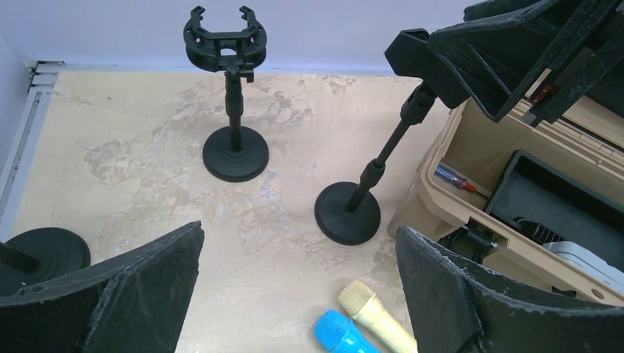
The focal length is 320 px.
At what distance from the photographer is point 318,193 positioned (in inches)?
21.14

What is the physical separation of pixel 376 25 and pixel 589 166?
1.471 ft

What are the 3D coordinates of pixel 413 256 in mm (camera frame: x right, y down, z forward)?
(37, 29, 121)

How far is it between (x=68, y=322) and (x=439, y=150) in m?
0.403

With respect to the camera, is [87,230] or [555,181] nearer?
[87,230]

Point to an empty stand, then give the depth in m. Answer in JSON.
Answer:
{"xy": [234, 150], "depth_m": 0.521}

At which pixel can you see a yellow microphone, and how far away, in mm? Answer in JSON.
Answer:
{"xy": [372, 313], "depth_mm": 409}

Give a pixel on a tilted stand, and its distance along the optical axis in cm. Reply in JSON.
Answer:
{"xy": [347, 213], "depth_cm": 50.8}

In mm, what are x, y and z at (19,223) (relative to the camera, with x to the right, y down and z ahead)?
(-404, 60, 424)

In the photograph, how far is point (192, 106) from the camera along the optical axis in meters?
0.579

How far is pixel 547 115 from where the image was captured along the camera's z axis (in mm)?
183

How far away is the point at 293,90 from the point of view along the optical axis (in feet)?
2.128

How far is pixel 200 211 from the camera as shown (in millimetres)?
480

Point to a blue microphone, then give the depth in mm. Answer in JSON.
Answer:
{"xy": [339, 330], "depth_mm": 390}

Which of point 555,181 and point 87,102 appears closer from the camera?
point 555,181

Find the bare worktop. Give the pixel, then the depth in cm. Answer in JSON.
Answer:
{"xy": [133, 147], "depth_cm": 51.4}

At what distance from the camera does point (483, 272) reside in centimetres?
9.1

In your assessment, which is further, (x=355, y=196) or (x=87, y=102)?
(x=87, y=102)

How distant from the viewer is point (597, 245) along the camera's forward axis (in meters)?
0.498

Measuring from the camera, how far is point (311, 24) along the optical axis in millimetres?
620

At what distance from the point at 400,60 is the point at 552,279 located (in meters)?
0.302

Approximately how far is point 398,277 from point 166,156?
16.50 inches
